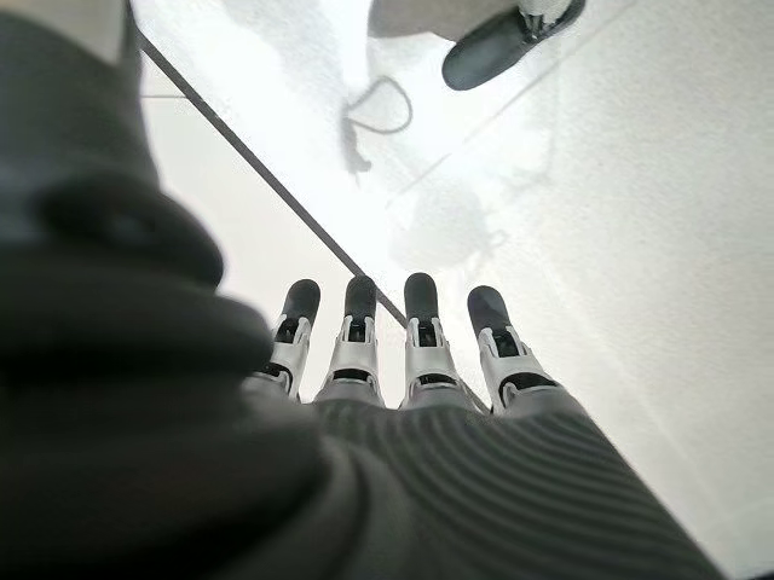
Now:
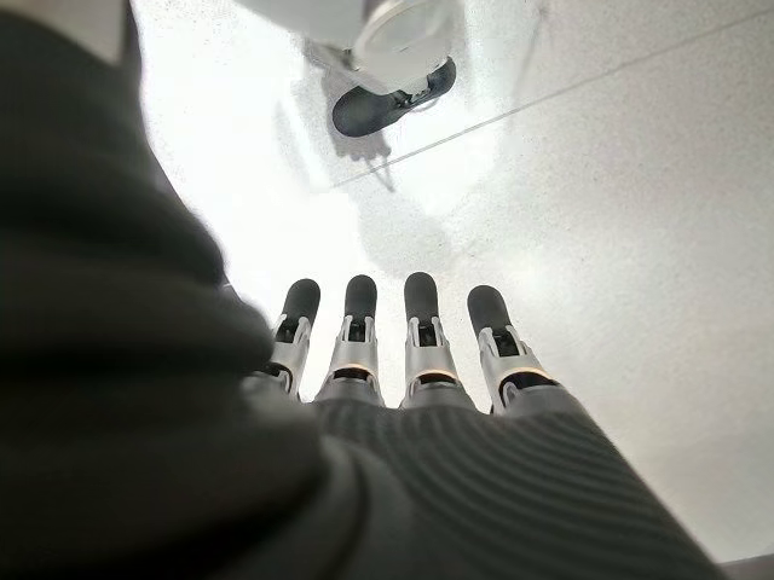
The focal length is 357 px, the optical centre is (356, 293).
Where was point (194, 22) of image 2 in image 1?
[273, 29]
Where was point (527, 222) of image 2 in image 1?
[683, 114]
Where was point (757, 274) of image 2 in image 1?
out of view
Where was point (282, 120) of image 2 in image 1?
[382, 97]
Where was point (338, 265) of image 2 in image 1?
[470, 231]
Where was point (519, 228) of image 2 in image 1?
[674, 124]
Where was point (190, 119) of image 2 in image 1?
[289, 130]
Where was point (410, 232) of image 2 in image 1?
[546, 169]
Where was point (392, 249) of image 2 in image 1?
[528, 195]
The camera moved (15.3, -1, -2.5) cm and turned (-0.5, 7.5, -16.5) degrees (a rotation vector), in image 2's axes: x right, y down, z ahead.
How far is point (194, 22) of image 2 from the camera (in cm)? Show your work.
Match in image 1: (273, 29)
Lens distortion: small
Corrected for the turn = (273, 29) rotated by (0.5, -7.5, 16.5) degrees = (305, -3)
Parallax in x = 305 - 194 = 111 px
Pixels from centre = 305 - 356 = -51 px
Depth = (focal length * move right - pixels from centre * move ahead) / parallax = (357 * 15.3 - (-51) * (-2.5)) / 111 = (5462.1 - 127.5) / 111 = 5334.6 / 111 = 48.1 cm
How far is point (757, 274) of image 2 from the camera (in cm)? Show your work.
Match in image 1: out of view, so can't triangulate
Depth by eye ~ 51.0 cm
